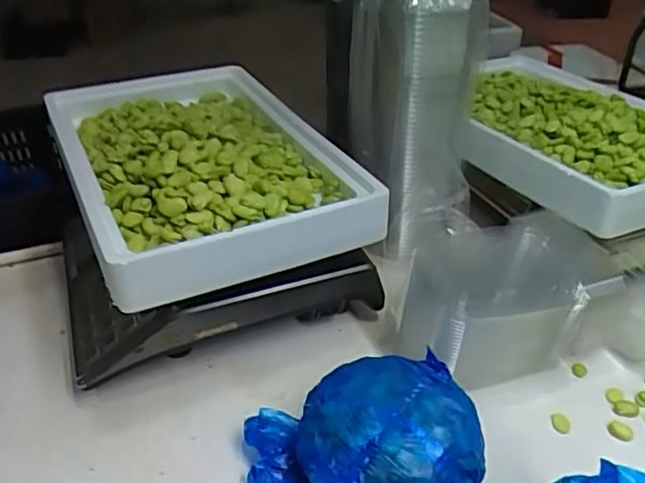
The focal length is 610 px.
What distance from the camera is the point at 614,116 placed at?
2.626 feet

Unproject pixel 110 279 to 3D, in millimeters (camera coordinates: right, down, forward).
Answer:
(-195, 35, 562)

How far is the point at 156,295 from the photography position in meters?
0.560

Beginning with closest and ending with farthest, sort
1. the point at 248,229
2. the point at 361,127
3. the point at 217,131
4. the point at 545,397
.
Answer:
the point at 248,229, the point at 545,397, the point at 217,131, the point at 361,127

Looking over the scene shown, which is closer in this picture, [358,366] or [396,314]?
[358,366]

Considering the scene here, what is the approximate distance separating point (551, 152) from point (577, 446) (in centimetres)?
36.3

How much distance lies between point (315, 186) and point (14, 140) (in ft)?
2.311

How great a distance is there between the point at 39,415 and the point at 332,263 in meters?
0.348

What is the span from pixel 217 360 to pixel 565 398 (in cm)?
38.2

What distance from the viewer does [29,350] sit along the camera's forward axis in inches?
28.74

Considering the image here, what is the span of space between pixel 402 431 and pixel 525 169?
40.2cm

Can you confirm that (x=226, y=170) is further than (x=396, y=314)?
No

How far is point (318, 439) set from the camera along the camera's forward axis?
0.525 metres

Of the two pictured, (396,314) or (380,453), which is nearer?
(380,453)

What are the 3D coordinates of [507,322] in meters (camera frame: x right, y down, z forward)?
(0.180, 0.078, 0.595)

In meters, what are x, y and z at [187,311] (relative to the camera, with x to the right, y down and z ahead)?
(-0.141, 0.073, 0.637)

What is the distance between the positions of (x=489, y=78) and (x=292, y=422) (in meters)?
0.658

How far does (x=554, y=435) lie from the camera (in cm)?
61.8

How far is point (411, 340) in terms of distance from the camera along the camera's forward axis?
27.71 inches

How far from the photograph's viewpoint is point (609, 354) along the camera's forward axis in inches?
27.33

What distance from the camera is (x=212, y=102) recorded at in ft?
3.012

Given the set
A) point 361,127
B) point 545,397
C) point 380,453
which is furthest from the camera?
point 361,127

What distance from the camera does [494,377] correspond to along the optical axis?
65.5 centimetres
